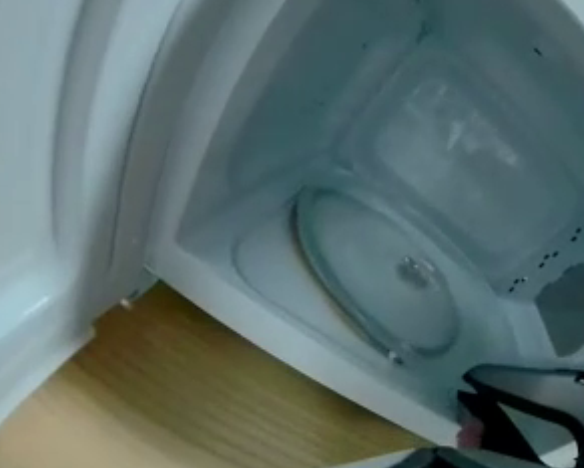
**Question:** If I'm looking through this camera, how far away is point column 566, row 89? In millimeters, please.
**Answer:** 155 millimeters

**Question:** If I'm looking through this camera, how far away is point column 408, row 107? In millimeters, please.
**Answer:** 321 millimeters

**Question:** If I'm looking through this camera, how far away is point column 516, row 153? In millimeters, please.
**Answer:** 278 millimeters

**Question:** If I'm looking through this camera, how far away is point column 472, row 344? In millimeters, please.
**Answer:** 220 millimeters

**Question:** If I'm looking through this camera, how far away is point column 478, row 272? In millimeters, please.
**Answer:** 332 millimeters

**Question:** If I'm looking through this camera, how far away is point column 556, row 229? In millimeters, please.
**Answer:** 277 millimeters

